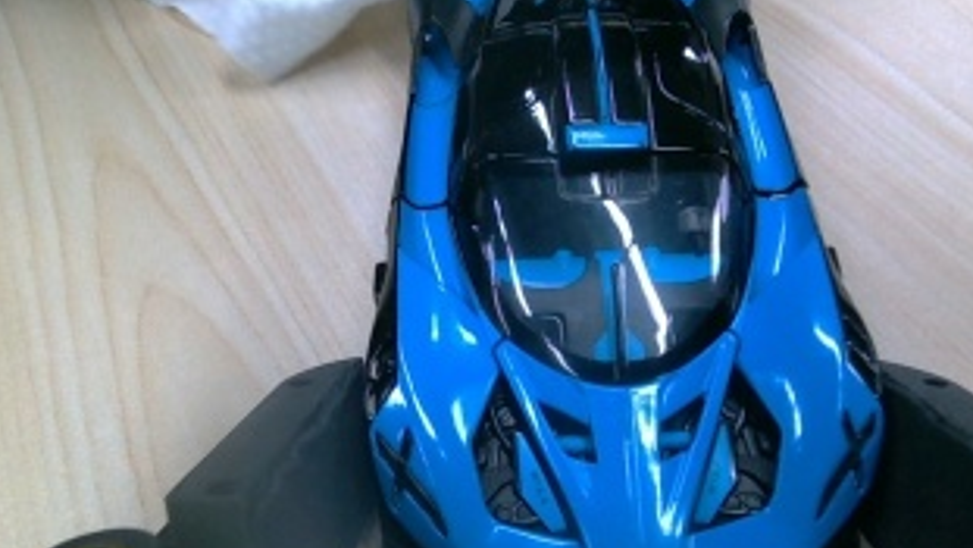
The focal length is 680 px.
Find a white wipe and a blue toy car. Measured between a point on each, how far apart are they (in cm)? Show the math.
White wipe: pixel (267, 23), depth ≈ 15.4 cm
Blue toy car: pixel (627, 418), depth ≈ 8.5 cm
Gap in the image plane ≈ 11.2 cm
Depth gap = 15.4 − 8.5 = 6.9 cm
Distance = √(gap in the image plane² + depth gap²) = √(11.2² + 6.9²) = 13.2 cm
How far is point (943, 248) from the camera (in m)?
0.13
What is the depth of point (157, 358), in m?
0.12
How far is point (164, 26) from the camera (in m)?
0.17
